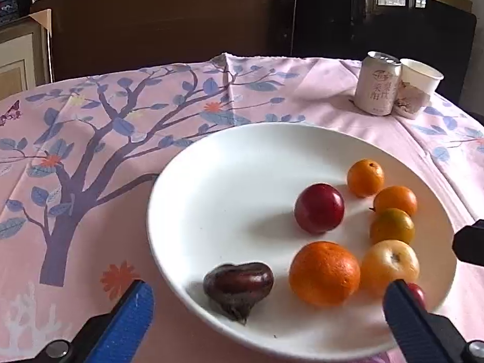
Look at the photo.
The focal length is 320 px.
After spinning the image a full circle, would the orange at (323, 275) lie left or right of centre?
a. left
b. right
b

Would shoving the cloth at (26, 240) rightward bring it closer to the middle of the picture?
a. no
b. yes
b

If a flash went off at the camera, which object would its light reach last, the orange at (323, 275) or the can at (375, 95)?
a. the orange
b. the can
b

